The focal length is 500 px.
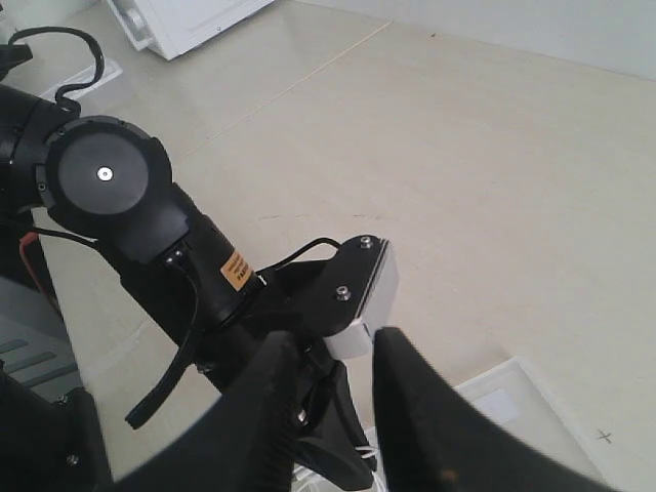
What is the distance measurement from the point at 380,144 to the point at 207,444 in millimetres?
624

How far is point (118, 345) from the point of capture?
568mm

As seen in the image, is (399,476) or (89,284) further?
(89,284)

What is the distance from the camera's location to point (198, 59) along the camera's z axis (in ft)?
3.644

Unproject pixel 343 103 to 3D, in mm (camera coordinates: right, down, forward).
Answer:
(27, -190, 780)

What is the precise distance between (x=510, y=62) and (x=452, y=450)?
72.9 centimetres

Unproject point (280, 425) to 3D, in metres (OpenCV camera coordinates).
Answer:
(-0.008, 0.036, 0.091)

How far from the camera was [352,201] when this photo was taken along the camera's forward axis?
2.009 feet

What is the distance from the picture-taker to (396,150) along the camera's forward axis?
0.655 metres

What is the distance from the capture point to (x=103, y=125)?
27.0 cm

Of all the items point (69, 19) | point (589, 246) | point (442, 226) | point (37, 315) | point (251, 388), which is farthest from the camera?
point (69, 19)

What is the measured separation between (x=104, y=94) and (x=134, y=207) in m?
0.940

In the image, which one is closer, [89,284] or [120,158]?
[120,158]

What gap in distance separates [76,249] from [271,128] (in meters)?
0.338

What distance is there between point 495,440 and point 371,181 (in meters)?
0.562

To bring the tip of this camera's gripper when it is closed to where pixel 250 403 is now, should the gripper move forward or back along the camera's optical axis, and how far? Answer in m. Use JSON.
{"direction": "back", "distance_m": 0.035}

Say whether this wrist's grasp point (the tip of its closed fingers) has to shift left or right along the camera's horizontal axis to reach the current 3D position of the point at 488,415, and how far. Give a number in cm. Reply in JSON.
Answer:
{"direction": "right", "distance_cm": 12.2}

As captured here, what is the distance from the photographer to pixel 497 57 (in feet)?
2.380

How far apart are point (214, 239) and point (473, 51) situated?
23.93 inches

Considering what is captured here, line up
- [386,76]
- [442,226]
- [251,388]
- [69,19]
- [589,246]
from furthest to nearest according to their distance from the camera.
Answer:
[69,19], [386,76], [442,226], [589,246], [251,388]

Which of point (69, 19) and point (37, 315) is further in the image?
point (69, 19)

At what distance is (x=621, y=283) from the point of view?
0.428 metres

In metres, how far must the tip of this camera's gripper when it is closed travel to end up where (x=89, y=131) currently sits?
0.211

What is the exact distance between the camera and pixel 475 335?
43.7 centimetres

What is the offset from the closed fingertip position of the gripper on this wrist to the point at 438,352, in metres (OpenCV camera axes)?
(0.095, 0.075, 0.317)

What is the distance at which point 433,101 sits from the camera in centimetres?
70.3

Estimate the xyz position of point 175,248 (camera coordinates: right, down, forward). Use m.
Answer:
(-0.084, 0.012, 0.281)
